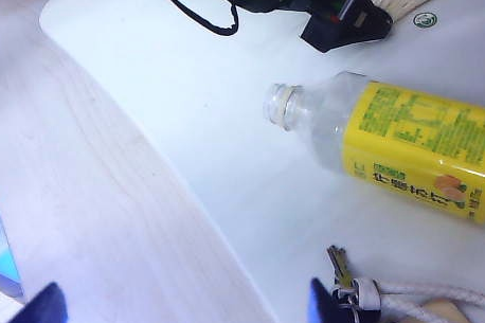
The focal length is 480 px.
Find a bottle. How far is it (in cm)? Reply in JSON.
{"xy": [448, 154], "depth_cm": 25.8}
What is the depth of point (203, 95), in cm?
41.4
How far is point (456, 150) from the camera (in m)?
0.26
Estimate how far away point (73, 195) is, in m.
0.45
